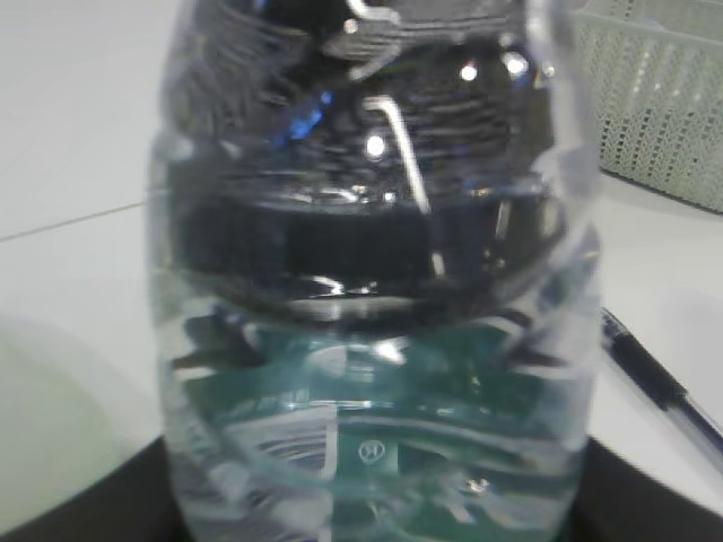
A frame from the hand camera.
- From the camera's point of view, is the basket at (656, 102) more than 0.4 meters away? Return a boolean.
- False
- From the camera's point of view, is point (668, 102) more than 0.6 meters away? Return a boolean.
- False
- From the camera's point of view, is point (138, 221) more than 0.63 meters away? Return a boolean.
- False
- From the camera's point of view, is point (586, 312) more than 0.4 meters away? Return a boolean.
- False
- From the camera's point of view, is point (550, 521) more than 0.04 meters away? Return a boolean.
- True
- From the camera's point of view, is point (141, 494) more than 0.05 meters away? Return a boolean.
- True
